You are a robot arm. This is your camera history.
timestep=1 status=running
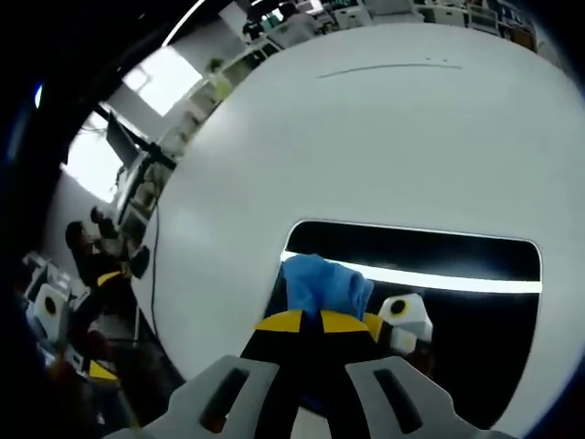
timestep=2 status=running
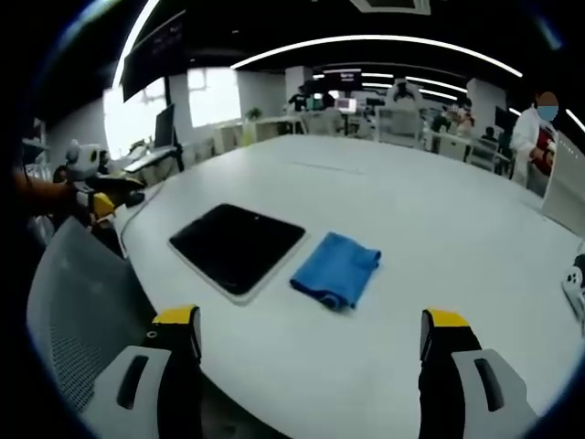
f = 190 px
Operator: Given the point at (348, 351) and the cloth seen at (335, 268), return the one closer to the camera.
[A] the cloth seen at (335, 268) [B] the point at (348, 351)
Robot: [B] the point at (348, 351)
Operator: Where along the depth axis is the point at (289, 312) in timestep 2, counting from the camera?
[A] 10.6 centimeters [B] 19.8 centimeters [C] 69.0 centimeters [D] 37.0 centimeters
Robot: [B] 19.8 centimeters
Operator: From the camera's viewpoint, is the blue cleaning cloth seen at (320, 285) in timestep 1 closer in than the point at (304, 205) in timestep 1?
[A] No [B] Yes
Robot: [B] Yes
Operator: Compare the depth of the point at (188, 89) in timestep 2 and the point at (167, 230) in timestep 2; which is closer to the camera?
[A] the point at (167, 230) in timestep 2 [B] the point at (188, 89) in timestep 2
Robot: [A] the point at (167, 230) in timestep 2
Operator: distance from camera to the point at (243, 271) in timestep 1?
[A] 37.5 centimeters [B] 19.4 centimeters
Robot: [B] 19.4 centimeters
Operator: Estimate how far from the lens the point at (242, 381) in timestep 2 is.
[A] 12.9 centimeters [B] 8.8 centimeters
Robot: [A] 12.9 centimeters
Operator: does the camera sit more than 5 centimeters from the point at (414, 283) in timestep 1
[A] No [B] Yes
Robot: [B] Yes
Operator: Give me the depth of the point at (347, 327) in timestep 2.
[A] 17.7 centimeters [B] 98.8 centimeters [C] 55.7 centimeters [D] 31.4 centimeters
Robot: [A] 17.7 centimeters
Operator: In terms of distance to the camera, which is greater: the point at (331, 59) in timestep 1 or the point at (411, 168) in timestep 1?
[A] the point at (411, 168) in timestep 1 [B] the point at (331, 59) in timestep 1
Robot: [B] the point at (331, 59) in timestep 1
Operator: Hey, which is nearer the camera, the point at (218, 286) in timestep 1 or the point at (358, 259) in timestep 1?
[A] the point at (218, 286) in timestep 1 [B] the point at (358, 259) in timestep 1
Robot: [B] the point at (358, 259) in timestep 1
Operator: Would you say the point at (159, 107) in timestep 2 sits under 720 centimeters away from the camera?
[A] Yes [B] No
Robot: [A] Yes
